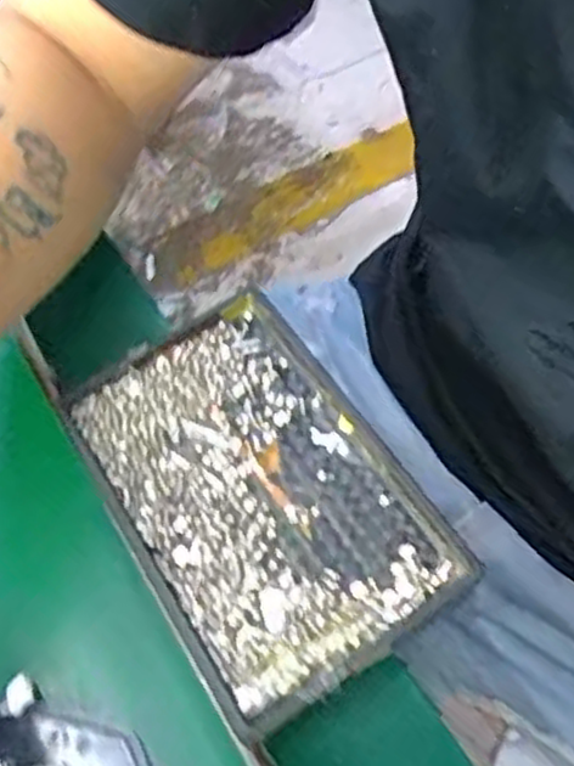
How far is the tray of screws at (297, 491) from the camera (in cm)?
29.9
